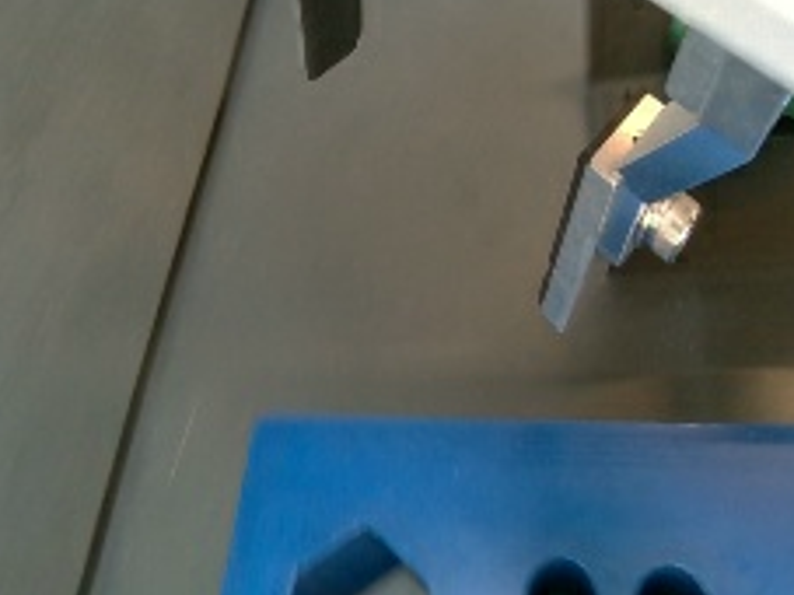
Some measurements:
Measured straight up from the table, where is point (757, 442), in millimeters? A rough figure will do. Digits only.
50

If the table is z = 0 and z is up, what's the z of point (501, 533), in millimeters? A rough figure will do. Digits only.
50

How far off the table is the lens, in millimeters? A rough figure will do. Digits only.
206

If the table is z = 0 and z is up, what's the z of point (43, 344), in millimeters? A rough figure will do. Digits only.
37

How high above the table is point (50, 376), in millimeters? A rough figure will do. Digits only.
32

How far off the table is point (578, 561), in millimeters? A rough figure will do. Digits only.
50

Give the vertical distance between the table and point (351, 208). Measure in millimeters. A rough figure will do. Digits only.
0

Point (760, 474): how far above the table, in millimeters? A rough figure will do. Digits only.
50

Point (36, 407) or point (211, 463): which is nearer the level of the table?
point (211, 463)

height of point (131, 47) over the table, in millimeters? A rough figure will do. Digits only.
45

